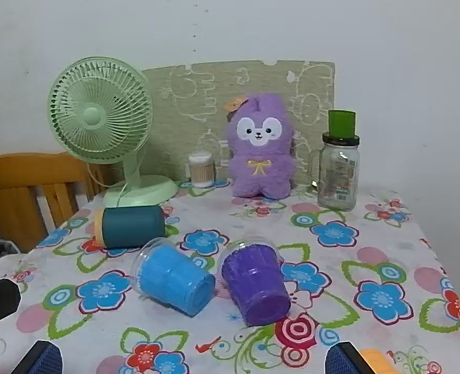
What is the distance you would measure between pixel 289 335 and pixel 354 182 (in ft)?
1.183

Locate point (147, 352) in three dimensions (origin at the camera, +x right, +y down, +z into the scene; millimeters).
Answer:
(-85, 171, 293)

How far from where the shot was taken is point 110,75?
0.530m

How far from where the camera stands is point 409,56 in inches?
23.46

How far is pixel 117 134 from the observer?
22.42 inches

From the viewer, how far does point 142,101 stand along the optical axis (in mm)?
557

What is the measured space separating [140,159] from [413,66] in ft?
2.154

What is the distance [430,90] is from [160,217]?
653 mm

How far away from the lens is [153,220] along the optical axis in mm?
490

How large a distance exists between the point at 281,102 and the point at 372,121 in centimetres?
21.4

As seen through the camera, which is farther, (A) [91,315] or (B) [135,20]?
(B) [135,20]

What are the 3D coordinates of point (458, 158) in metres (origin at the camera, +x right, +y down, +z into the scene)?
(0.565, -0.103, 0.643)

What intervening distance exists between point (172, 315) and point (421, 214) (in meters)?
0.674

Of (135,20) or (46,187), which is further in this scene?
(46,187)

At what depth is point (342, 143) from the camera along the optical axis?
55.5 cm

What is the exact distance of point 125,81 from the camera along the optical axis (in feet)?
1.756

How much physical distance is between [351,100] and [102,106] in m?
0.514

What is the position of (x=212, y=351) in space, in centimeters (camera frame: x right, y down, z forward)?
(-1.6, 16.7, 29.4)

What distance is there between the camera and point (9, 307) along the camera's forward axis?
127 millimetres

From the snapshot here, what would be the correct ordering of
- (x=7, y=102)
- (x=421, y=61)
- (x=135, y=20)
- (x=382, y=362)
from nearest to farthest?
(x=382, y=362)
(x=421, y=61)
(x=135, y=20)
(x=7, y=102)

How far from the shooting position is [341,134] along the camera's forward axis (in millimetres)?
560

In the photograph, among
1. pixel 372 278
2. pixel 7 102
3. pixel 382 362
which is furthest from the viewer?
pixel 7 102
